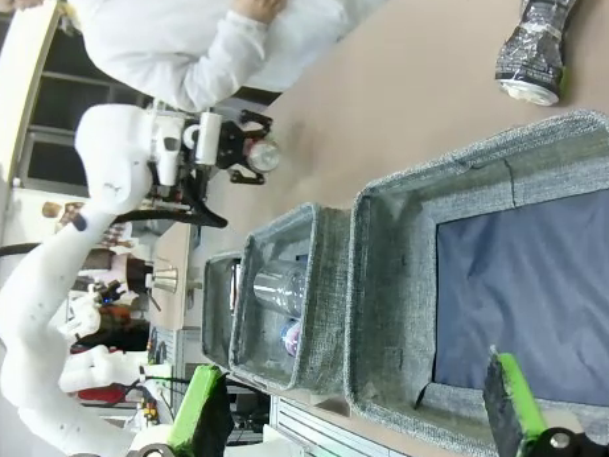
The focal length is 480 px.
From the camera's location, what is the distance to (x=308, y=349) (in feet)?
1.634

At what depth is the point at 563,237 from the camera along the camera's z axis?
334mm

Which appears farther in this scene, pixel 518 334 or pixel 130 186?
pixel 130 186

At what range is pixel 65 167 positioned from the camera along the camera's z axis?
5.270 metres

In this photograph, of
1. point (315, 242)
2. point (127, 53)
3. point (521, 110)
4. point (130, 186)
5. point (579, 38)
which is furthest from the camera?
point (127, 53)

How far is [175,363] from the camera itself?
2.345 metres

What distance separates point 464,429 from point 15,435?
6.024 m

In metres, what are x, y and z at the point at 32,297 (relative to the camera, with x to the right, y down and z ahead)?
(-0.433, 0.105, 0.670)

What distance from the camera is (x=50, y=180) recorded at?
5.205 m

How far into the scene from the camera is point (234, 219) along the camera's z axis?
115.8 centimetres

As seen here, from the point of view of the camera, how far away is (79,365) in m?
2.494

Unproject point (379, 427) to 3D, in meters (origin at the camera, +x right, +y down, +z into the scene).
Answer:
(0.086, 0.234, 0.525)

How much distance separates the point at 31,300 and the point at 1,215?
205.23 inches

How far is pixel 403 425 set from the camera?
0.362 m

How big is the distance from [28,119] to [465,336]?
599.6cm

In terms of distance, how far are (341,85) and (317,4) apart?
251mm

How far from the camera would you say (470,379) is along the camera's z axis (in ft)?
1.317

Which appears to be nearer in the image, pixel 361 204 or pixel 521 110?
pixel 521 110

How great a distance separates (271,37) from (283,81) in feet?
0.412

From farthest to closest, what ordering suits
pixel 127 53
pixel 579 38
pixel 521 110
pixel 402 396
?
pixel 127 53 > pixel 402 396 > pixel 521 110 > pixel 579 38

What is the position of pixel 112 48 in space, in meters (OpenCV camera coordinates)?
(-0.392, -0.364, 0.873)

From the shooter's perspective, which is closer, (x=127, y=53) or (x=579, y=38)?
(x=579, y=38)

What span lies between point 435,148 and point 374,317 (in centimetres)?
19.5
